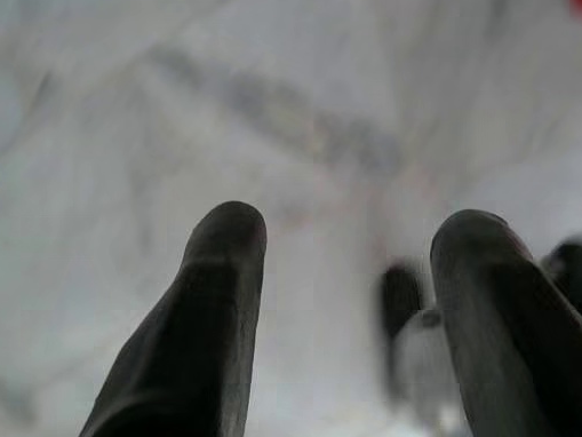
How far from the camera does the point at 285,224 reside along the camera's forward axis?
0.653m

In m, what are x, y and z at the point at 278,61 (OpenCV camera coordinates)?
(-0.017, -0.217, 0.638)

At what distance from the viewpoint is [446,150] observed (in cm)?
62.7

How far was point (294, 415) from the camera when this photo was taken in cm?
66.1

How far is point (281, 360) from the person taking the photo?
659 mm

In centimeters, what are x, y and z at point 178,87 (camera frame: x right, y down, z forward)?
(-15.5, -18.3, 65.3)

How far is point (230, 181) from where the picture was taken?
65.6cm

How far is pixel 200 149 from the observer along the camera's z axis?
656 mm

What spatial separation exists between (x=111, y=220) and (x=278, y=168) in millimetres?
251

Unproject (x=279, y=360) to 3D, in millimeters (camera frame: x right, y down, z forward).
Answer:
(-16, 201, 660)

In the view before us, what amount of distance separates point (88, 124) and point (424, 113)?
47.5 cm

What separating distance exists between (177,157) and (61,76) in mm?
216

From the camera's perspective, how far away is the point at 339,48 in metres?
0.630

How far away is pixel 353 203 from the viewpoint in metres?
0.643

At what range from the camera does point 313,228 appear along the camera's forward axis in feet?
2.133

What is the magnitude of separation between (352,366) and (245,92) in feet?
1.352

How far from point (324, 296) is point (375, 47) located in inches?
13.81

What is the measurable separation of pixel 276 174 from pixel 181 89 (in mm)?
176
